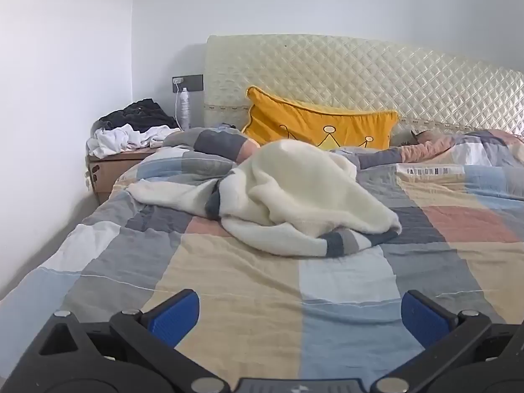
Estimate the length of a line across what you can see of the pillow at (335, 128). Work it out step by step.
Actual size ~ 61.8 cm
Endpoints: (249, 113), (389, 138)
Size in pixels = sqrt((389 - 249)**2 + (138 - 113)**2) = 142 px
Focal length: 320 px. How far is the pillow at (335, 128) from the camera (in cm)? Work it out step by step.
Depth = focal length * actual size / size in pixels = 320 * 61.8 / 142 = 139.3 cm
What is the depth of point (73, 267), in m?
0.55
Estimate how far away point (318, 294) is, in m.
0.54
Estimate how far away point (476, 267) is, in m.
0.60
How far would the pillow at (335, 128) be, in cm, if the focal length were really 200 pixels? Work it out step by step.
Depth = focal length * actual size / size in pixels = 200 * 61.8 / 142 = 87.0 cm
